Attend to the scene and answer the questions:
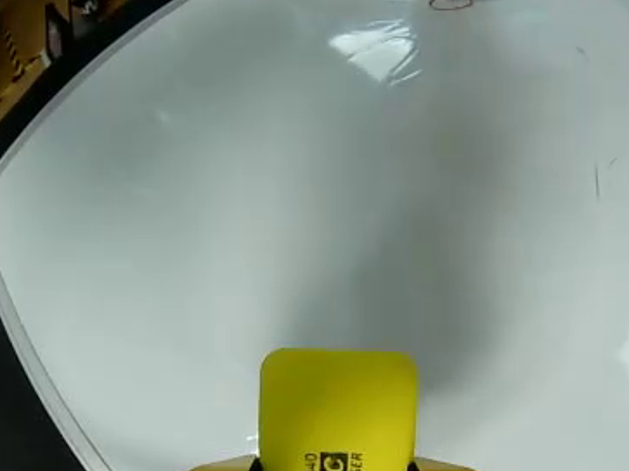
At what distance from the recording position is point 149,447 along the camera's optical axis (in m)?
0.15

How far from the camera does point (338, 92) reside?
201 millimetres

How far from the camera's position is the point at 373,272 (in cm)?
17.2

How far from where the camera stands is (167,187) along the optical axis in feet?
0.63

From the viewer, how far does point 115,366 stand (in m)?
0.17

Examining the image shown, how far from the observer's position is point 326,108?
0.20 m

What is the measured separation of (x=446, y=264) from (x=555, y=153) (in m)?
0.11

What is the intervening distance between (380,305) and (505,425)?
9.0 cm

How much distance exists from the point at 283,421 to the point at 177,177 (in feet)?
0.49

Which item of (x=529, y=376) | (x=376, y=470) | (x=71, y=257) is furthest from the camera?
(x=71, y=257)

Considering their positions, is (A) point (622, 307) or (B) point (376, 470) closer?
(B) point (376, 470)

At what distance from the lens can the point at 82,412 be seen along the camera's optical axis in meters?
0.16

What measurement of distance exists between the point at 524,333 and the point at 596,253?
7.2 centimetres

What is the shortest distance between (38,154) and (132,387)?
18.7 cm

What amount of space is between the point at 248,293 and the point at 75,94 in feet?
0.71

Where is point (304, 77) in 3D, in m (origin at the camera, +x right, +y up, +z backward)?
(-0.007, 0.096, -0.205)

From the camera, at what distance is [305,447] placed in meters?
0.09

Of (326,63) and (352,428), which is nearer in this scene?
(352,428)

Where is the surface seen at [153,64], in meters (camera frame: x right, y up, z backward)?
(-0.112, 0.125, -0.221)

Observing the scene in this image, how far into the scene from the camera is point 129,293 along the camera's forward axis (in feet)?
0.58

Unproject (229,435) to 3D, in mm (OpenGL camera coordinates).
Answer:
(-43, -95, -155)

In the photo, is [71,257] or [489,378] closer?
[489,378]

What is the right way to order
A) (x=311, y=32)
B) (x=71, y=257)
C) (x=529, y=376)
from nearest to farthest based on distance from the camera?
(x=529, y=376) → (x=71, y=257) → (x=311, y=32)
